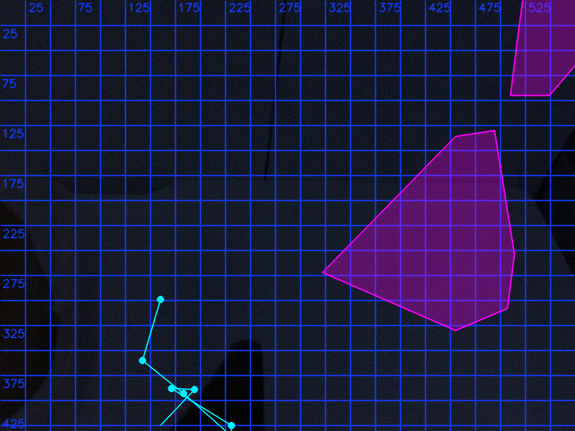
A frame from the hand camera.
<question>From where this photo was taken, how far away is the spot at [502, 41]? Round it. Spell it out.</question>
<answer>sixty centimetres</answer>
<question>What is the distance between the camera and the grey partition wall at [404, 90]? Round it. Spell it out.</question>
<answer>sixty-four centimetres</answer>
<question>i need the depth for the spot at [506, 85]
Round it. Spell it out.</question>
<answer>sixty-five centimetres</answer>
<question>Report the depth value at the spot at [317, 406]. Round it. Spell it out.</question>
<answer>fifty-three centimetres</answer>
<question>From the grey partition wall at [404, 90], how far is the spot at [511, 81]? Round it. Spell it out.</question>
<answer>thirteen centimetres</answer>
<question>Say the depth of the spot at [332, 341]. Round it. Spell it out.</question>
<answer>fifty-eight centimetres</answer>
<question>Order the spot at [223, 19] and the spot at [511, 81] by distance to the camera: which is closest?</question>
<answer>the spot at [223, 19]</answer>
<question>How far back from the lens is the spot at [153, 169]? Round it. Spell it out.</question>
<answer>seventy-one centimetres</answer>
